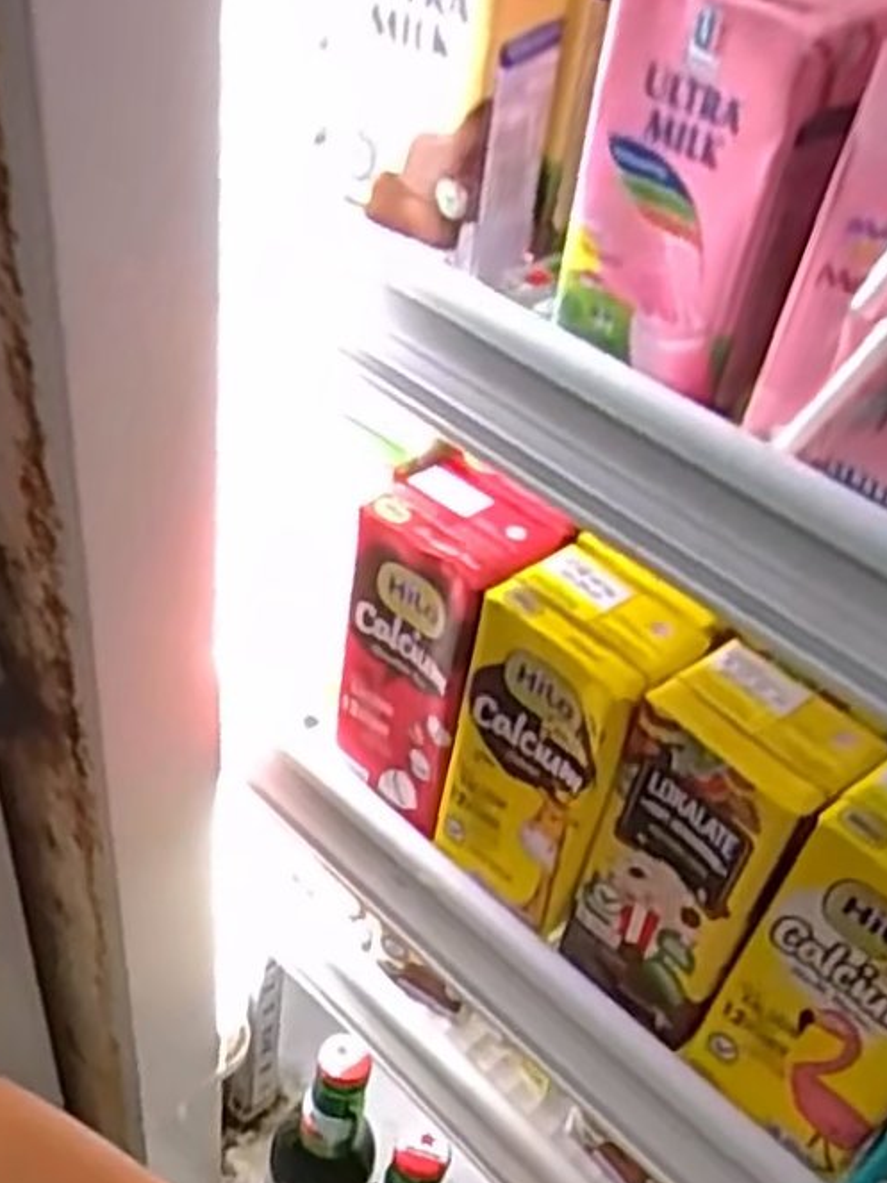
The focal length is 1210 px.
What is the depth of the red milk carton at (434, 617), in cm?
38.5
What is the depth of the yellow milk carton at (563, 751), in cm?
36.0
